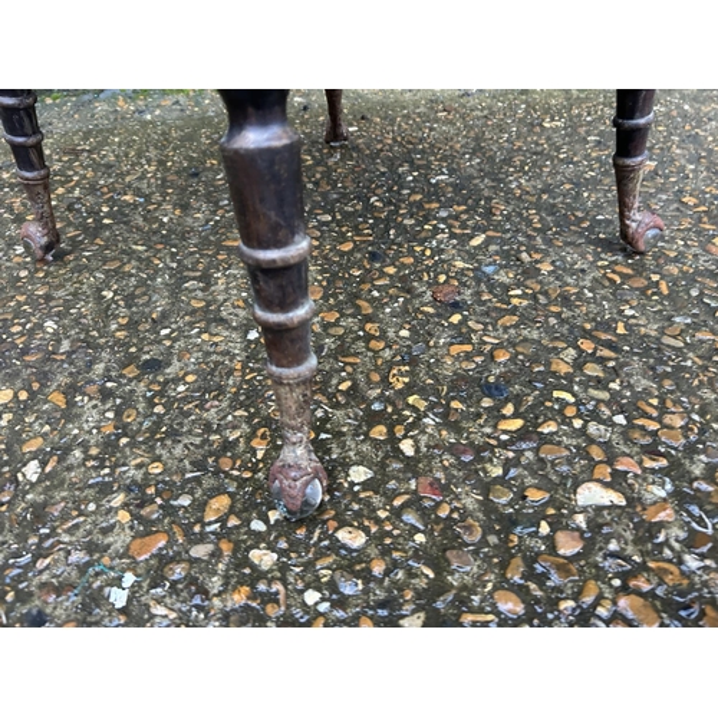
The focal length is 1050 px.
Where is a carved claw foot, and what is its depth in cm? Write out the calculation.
Pixel: (297, 481)
Opposite edges: (296, 520), (305, 440)
Span in the image = sqrt((305 - 296)**2 + (520 - 440)**2) = 81 px
Real span ~ 5.5 cm
Distance = focal length * real span / span in the image = 1050 * 5.5 / 81 = 71.3 cm
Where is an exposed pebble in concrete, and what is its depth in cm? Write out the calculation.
Pixel: (598, 496)
Opposite edges: (576, 491), (625, 499)
Span in the image = sqrt((625 - 576)**2 + (499 - 491)**2) = 50 px
Real span ~ 3.4 cm
Distance = focal length * real span / span in the image = 1050 * 3.4 / 50 = 71.4 cm
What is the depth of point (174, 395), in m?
0.833
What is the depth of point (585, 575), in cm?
67.1
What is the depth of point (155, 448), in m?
0.782
